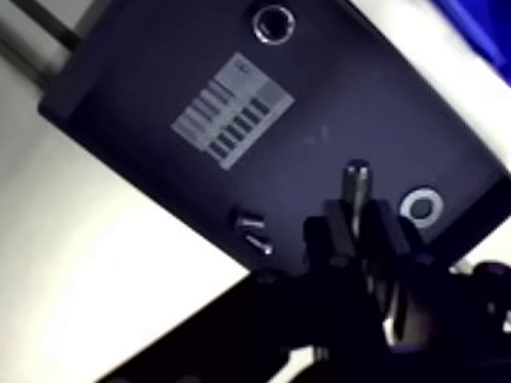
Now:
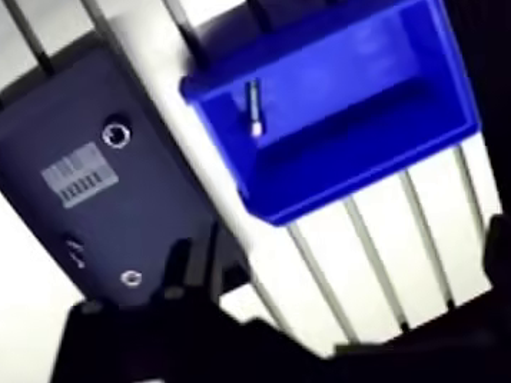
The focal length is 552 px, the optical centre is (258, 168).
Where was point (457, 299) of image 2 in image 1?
out of view
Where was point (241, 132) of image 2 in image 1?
out of view
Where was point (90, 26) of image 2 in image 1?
out of view
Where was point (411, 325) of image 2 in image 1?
out of view
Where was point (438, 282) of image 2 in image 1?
out of view
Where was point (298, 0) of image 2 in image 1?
out of view
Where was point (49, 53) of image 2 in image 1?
out of view
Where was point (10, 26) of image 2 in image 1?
out of view
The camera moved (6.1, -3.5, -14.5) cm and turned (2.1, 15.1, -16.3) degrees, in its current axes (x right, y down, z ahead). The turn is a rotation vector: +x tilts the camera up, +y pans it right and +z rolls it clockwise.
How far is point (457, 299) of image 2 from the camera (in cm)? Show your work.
Match in image 1: out of view, so can't triangulate
Depth by eye ≈ 49.7 cm
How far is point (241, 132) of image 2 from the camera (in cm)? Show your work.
Match in image 1: out of view, so can't triangulate
Depth by eye ≈ 39.2 cm
